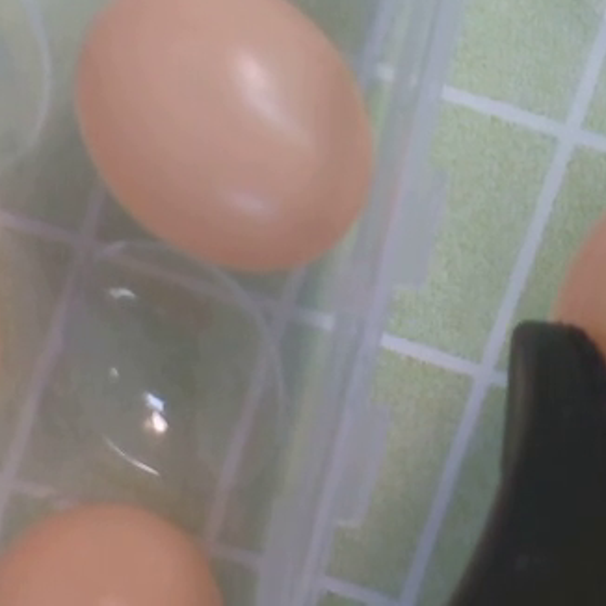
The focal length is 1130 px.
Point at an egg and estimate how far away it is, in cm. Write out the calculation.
Pixel: (222, 114)
Edges: (109, 6), (340, 237)
Size in pixels = √((340 − 109)² + (237 − 6)²) = 327 px
True size ≈ 5.0 cm
Distance from the camera = focal length × true size / size in pixels = 1130 × 5.0 / 327 = 17.3 cm
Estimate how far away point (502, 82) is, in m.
0.205
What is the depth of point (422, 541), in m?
0.216
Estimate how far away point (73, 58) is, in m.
0.206
